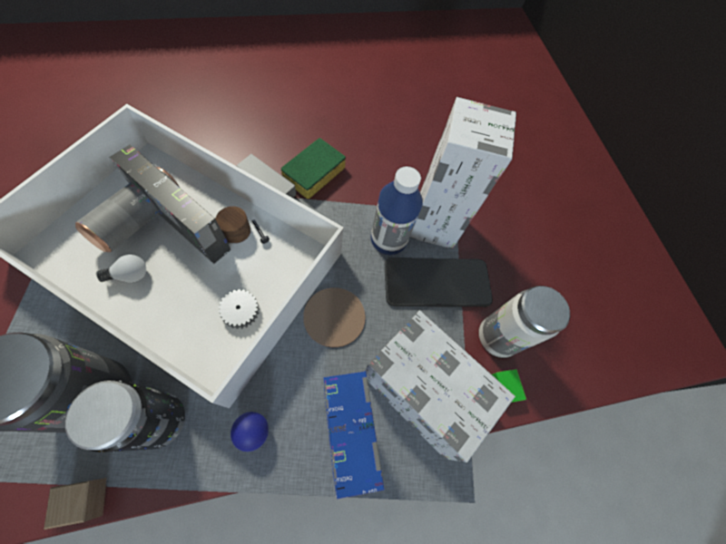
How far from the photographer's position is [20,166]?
0.57 m

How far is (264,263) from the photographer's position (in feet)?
1.76

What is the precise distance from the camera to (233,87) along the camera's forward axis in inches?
26.85

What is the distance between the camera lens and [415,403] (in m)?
0.40

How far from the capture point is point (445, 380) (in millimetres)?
413

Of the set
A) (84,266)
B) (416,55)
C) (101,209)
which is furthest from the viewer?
(416,55)

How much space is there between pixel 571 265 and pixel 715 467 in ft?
4.65

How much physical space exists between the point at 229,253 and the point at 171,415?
23.0 cm

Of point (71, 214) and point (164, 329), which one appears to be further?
point (71, 214)

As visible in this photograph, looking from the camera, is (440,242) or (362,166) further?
(362,166)

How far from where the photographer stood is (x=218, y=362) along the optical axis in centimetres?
47.5

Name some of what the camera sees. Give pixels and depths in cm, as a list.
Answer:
- box (172, 203): 46.7 cm
- coaster (334, 317): 51.2 cm
- jar (524, 321): 40.9 cm
- phone (436, 282): 54.4 cm

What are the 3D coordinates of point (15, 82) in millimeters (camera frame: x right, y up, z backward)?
(-606, 332, -641)

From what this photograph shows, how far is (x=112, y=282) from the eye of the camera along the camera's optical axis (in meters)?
0.51

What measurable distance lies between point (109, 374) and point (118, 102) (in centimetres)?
49.6

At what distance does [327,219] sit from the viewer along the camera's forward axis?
1.620 ft

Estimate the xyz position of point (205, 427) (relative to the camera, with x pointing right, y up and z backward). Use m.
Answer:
(-0.191, -0.188, -0.445)

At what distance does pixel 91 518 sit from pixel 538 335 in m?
0.51
